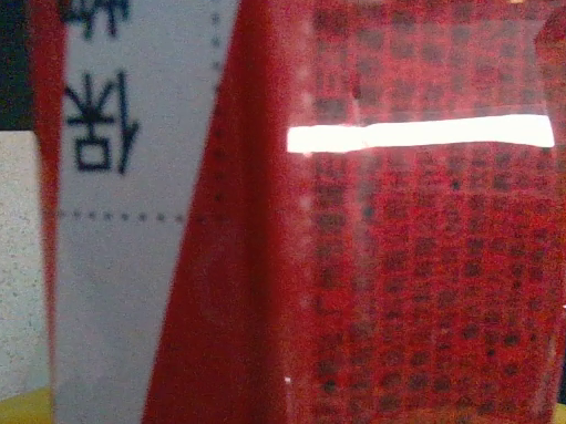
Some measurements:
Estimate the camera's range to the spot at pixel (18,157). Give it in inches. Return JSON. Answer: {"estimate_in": 21.2}
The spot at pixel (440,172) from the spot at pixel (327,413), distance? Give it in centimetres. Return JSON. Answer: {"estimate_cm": 3.3}
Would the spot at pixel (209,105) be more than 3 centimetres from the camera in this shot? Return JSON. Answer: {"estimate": true}
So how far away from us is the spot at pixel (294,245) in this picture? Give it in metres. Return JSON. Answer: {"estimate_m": 0.051}
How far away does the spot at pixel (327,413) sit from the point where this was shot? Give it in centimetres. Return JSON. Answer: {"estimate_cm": 5.2}
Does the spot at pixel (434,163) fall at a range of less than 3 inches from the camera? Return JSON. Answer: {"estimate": true}
